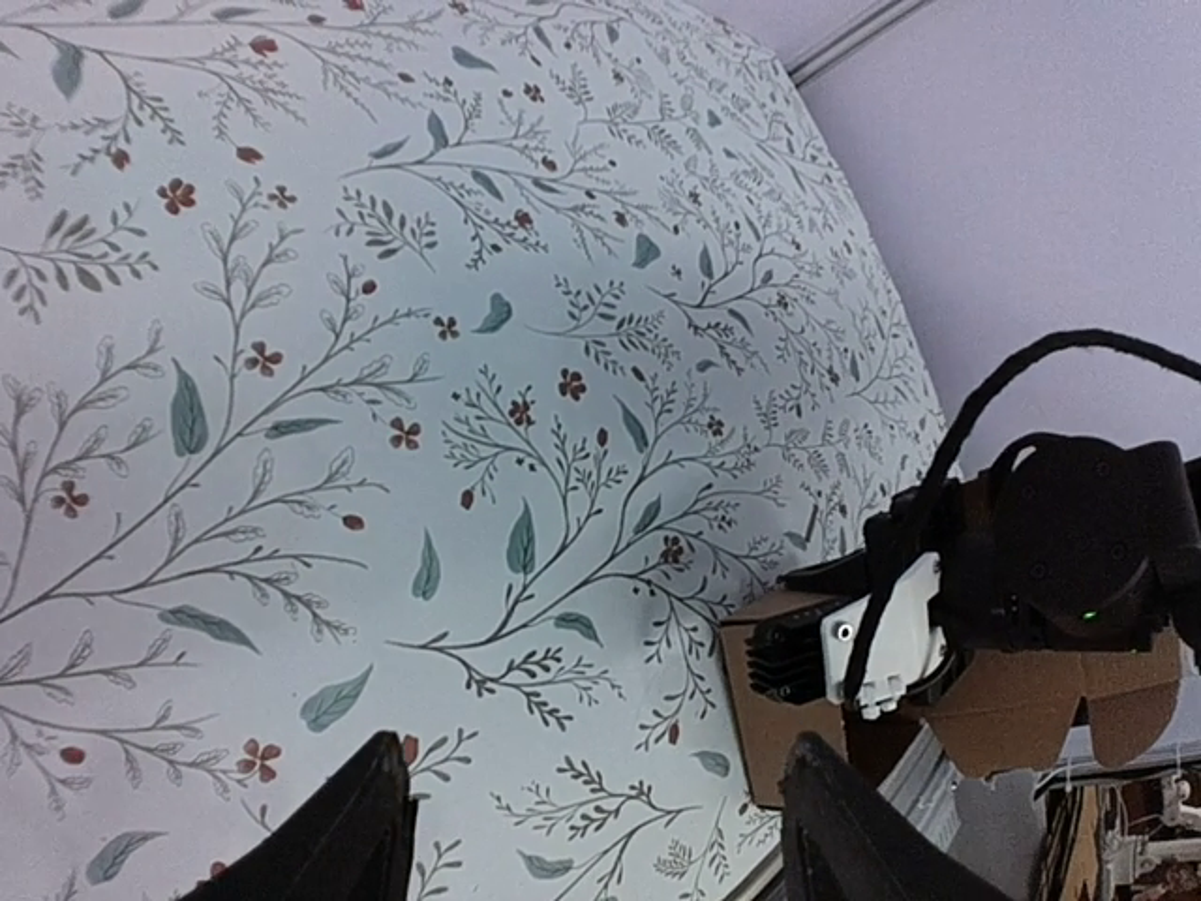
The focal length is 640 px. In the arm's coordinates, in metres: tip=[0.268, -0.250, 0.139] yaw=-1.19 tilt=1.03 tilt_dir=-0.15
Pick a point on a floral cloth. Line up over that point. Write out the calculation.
Floral cloth: at (453, 342)
Where the gripper would land: (336, 718)
Error right in the image: about 0.033 m
Error up in the image: about 0.157 m
Image right, in the arm's axes = (cos(yaw), sin(yaw)) = (cos(-1.19), sin(-1.19)) = (0.372, -0.928)
Image up, in the arm's axes = (-sin(yaw), cos(yaw)) = (0.928, 0.372)
Move = error right * image right + error up * image up = 0.033 * (0.372, -0.928) + 0.157 * (0.928, 0.372) = (0.158, 0.028) m
Target = tip + move = (0.268, -0.250) + (0.158, 0.028) = (0.426, -0.222) m
Distance to move = sqrt(0.158^2 + 0.028^2) = 0.160 m
Lined up to begin with (within 0.02 m)? 0.160 >= 0.02, so no
